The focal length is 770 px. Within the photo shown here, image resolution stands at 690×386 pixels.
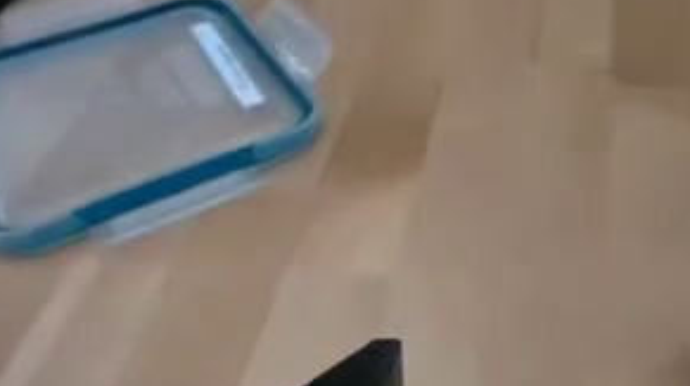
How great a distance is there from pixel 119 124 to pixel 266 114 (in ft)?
0.246

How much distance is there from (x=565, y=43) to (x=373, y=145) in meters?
0.144

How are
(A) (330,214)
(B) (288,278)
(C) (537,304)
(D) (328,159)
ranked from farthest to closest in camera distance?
1. (D) (328,159)
2. (A) (330,214)
3. (B) (288,278)
4. (C) (537,304)

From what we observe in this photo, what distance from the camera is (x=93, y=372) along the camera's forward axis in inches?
12.19

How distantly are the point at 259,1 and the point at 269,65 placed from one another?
9.0cm

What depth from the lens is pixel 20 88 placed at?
0.451 meters

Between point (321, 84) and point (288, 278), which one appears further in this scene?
point (321, 84)

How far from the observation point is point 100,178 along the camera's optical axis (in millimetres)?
388

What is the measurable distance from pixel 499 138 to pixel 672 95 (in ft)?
0.343

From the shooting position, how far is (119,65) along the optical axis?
0.461 m

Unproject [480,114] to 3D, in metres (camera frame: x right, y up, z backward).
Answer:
(0.073, 0.042, -0.408)

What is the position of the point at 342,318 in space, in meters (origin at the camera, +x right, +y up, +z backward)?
(0.000, -0.051, -0.315)

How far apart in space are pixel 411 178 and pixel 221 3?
19.2 cm

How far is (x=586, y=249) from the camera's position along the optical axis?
0.328 m

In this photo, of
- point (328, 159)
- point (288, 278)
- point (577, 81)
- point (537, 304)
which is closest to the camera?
point (537, 304)

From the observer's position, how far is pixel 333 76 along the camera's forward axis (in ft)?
1.463

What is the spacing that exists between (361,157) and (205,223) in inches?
3.25

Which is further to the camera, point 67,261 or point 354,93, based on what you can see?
point 354,93

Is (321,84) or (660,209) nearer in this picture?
(660,209)

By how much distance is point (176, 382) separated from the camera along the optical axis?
0.991ft

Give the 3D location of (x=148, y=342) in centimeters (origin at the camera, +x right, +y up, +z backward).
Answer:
(-7.6, -6.0, -31.8)

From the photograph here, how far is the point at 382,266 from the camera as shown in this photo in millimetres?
334

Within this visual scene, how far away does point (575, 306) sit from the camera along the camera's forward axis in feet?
1.005
